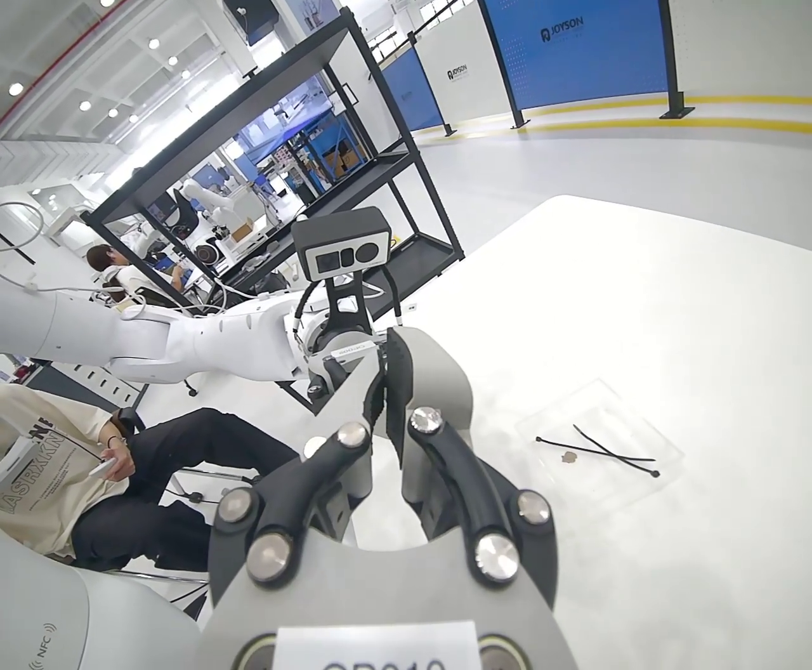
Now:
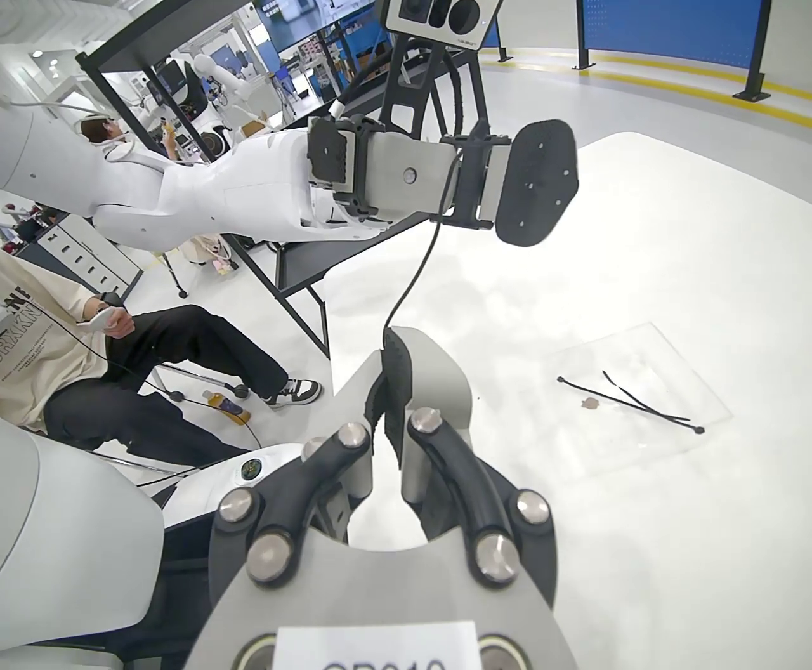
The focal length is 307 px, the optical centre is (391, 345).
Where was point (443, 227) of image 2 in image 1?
[421, 307]
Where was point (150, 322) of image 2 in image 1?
[166, 432]
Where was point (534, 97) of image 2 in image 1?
[486, 158]
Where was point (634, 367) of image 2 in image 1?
[600, 415]
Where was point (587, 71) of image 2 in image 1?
[524, 128]
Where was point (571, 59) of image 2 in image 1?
[507, 121]
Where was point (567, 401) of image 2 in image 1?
[548, 459]
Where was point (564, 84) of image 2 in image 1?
[507, 144]
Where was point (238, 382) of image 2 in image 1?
[254, 473]
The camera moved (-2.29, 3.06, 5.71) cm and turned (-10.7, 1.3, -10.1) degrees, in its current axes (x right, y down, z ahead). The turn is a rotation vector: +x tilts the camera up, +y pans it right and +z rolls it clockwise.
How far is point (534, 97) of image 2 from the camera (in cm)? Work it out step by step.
In image 1: (486, 158)
Lens distortion: too large to triangulate
Estimated depth ~ 221.0 cm
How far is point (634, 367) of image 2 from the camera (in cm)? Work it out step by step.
In image 1: (600, 415)
Lens distortion: too large to triangulate
Estimated depth ~ 26.5 cm
